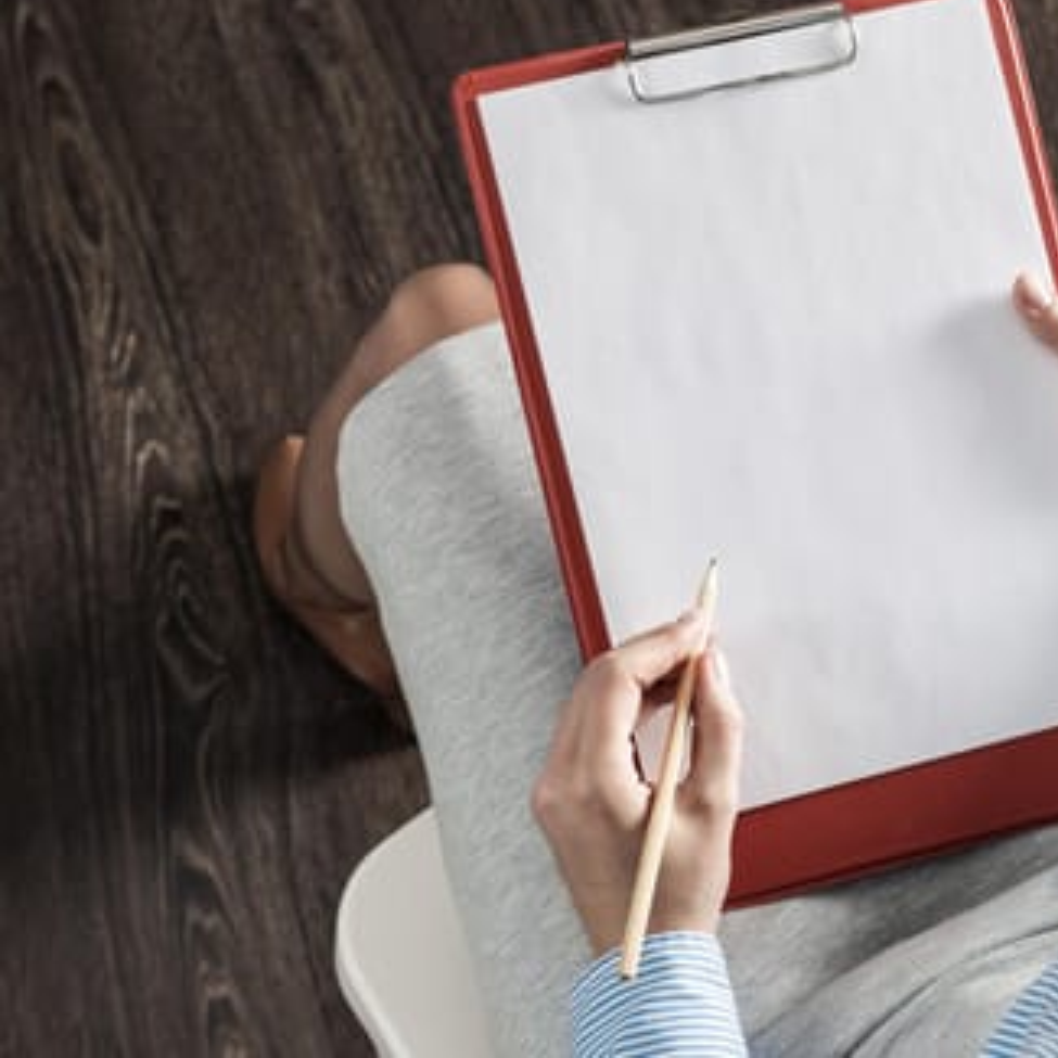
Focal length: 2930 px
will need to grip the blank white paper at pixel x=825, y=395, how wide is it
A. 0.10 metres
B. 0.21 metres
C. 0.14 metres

B. 0.21 metres

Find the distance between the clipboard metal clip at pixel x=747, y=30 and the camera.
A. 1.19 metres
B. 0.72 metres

A. 1.19 metres

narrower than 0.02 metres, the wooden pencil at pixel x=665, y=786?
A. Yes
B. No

A. Yes

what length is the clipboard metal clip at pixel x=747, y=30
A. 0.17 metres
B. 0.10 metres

B. 0.10 metres

